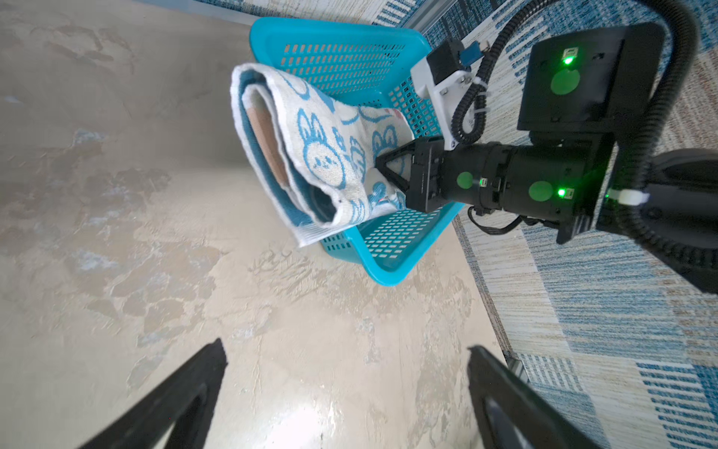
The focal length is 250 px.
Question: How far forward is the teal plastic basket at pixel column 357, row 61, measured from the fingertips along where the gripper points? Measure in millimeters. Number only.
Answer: 358

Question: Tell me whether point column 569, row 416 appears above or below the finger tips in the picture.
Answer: below

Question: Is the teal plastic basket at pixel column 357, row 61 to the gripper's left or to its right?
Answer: right

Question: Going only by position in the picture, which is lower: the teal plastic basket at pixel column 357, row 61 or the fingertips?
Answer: the fingertips

